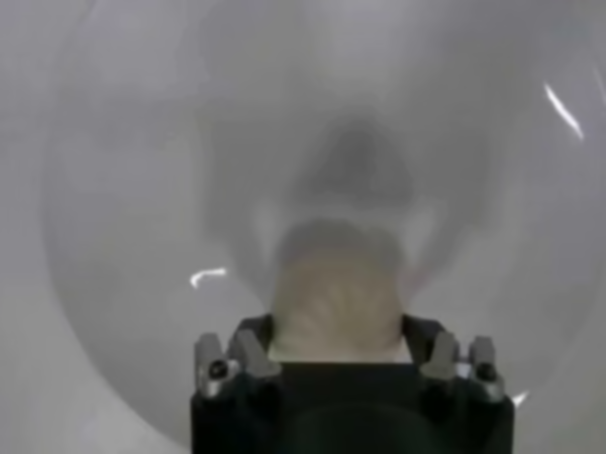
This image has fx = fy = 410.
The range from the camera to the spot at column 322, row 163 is 24 centimeters.
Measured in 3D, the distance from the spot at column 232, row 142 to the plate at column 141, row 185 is 6 centimeters.
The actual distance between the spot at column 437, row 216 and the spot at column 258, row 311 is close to 12 centimeters.
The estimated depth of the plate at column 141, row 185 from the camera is 23 centimeters.
